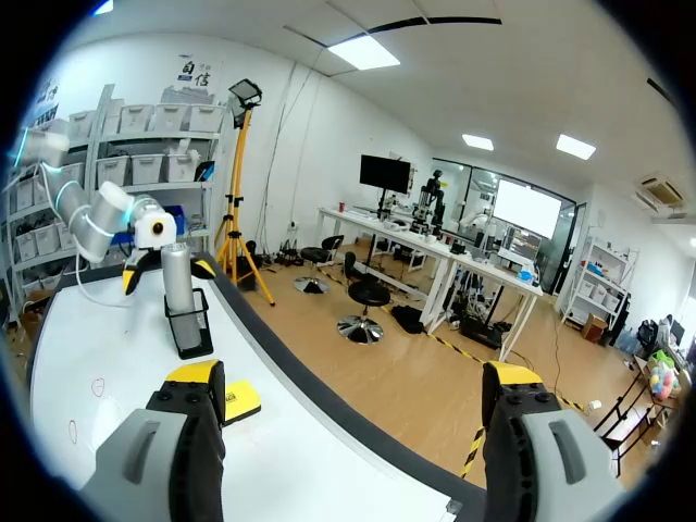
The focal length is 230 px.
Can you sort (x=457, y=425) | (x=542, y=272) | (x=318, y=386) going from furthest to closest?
(x=542, y=272) → (x=457, y=425) → (x=318, y=386)

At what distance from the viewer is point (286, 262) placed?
9.045 ft

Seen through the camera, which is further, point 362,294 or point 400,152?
point 400,152

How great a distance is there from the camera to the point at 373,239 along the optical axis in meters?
3.283

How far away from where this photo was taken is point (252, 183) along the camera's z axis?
7.685 ft

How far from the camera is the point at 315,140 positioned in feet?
9.077

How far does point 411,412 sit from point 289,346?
2.971 feet

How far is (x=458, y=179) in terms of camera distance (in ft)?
16.857

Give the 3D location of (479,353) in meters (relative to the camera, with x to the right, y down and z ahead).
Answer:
(1.107, 0.773, 1.701)

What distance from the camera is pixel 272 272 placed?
2489 mm

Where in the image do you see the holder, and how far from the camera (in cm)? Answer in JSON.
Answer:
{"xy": [190, 325], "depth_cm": 29.7}

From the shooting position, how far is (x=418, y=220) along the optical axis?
308.8 cm

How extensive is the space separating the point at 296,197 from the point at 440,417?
2.854 meters

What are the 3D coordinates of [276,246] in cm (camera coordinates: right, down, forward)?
(-101.1, -26.3, 290.0)

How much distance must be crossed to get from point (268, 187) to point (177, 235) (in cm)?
133.9

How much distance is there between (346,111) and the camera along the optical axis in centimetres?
293.7

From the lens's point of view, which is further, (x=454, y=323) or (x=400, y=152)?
(x=400, y=152)

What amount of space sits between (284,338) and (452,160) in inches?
225.38
